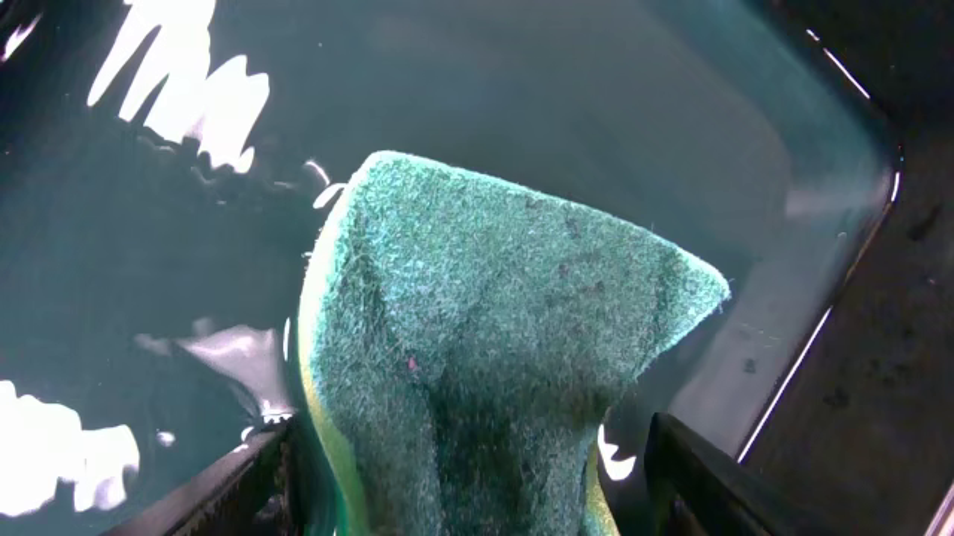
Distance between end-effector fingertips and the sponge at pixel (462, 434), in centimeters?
1.6 cm.
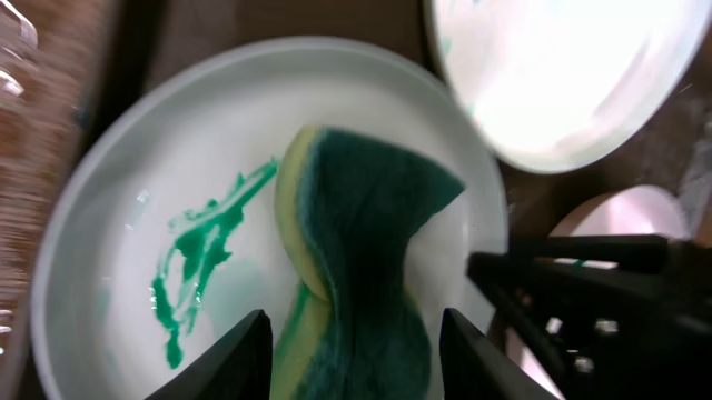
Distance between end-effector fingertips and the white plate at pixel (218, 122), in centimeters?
8.9 cm.
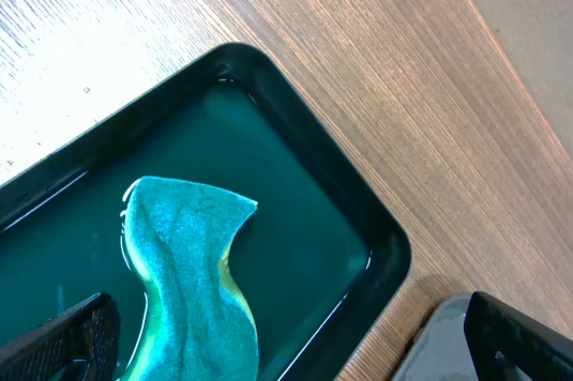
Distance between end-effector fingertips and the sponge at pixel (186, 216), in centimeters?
10.4 cm.
